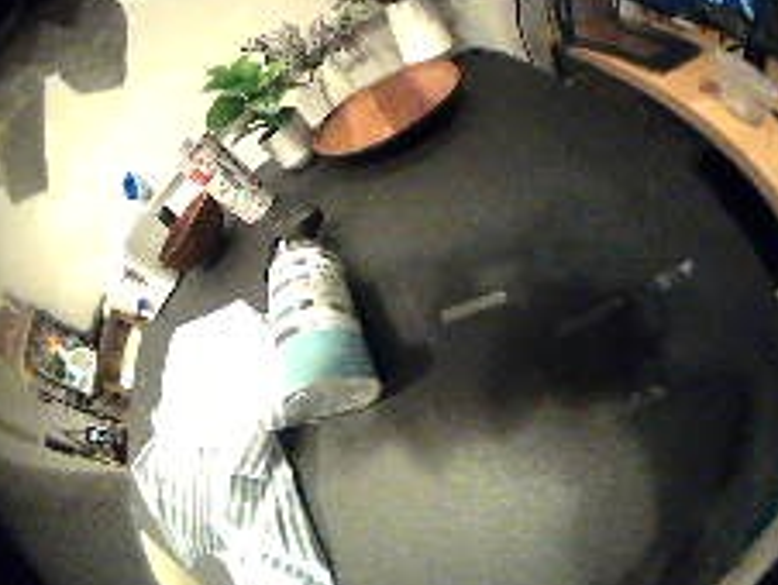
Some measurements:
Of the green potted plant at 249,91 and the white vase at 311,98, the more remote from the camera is the white vase.
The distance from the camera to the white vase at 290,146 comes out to 408 mm.
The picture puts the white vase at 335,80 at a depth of 432 mm.
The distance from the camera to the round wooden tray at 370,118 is 365 mm.
